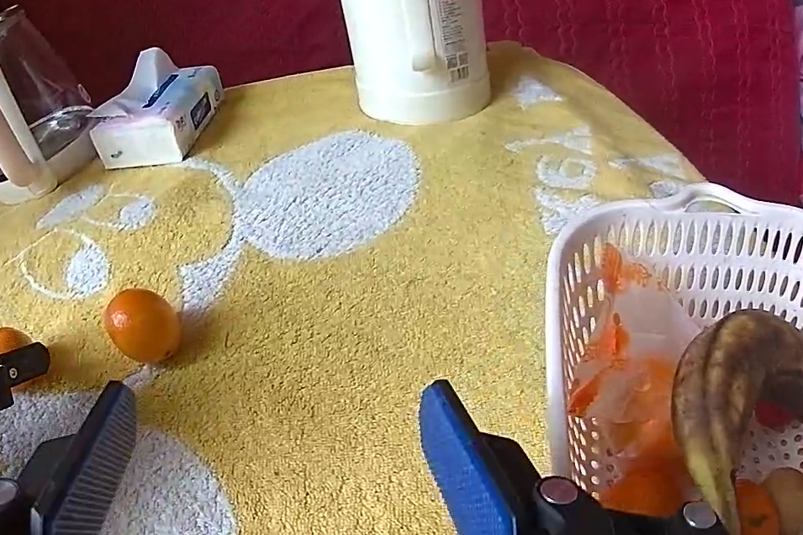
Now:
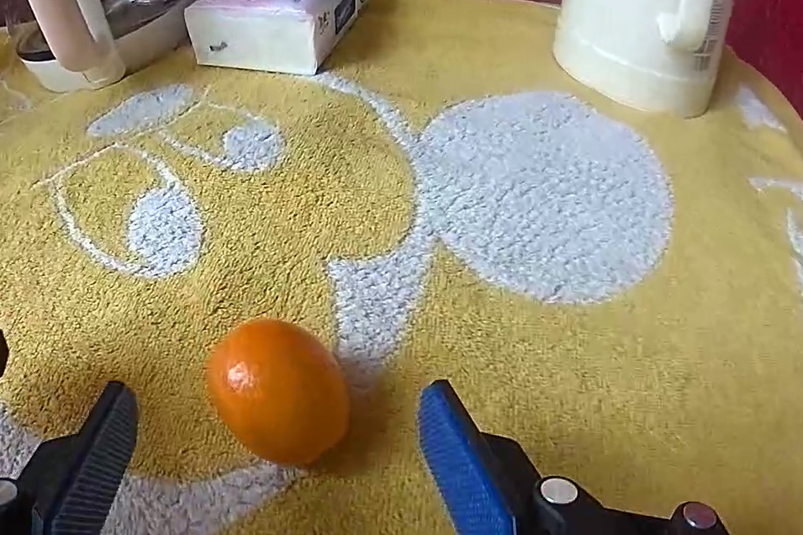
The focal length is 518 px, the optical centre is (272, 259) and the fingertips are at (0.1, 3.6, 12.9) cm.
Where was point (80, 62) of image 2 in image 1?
[24, 179]
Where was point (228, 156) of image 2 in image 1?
[122, 222]
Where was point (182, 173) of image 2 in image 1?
[95, 238]
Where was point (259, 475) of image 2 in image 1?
[139, 375]
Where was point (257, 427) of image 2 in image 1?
[132, 345]
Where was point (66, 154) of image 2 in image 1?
[23, 241]
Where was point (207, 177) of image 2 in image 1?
[110, 237]
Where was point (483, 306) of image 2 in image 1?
[269, 270]
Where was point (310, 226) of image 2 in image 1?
[170, 251]
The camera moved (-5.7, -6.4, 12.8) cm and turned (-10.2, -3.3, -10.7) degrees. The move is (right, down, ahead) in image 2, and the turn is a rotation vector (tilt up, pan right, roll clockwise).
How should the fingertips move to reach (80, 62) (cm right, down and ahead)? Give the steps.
Match in image 1: (24, 179)
Lens distortion: too large to triangulate
Depth by eye: about 29.9 cm
Right of the camera: about -12.3 cm
Down from the camera: about -12.6 cm
Offset = (right, down, depth) - fingertips = (-12.3, -12.6, 29.9) - (0.1, 3.6, 12.9) = (-12.4, -16.2, 17.0) cm
Would closing now pinch that exact spot? no
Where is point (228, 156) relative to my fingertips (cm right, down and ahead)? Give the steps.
Match in image 1: (122, 222)
Lens distortion: too large to triangulate
Depth by eye: about 25.0 cm
Right of the camera = (x - centre x) * depth / focal length = (228 - 272) * 25.0 / 518 = -2.1 cm
Down from the camera = (y - centre y) * depth / focal length = (156 - 259) * 25.0 / 518 = -5.0 cm
Offset = (right, down, depth) - fingertips = (-2.1, -5.0, 25.0) - (0.1, 3.6, 12.9) = (-2.2, -8.6, 12.1) cm
Would closing now pinch that exact spot? no
